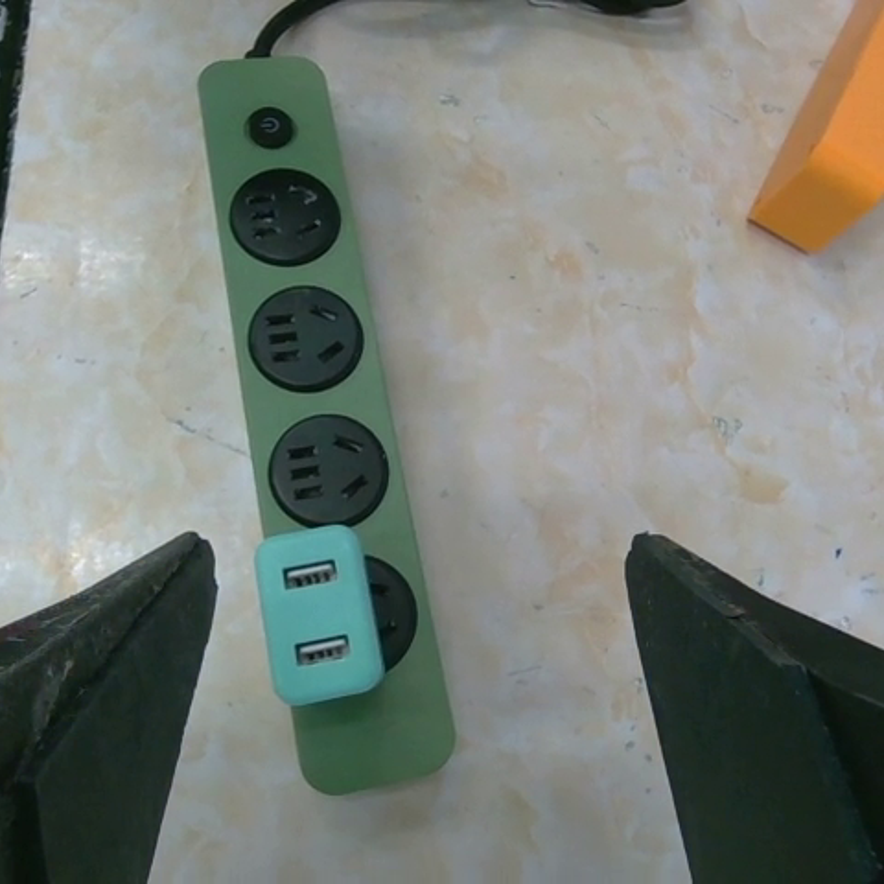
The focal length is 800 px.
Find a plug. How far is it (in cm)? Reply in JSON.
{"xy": [312, 581], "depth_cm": 19.2}
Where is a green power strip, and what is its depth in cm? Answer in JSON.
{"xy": [378, 737], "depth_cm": 22.7}
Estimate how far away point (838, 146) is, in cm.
28.6
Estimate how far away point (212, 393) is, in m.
0.278
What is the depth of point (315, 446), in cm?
24.7
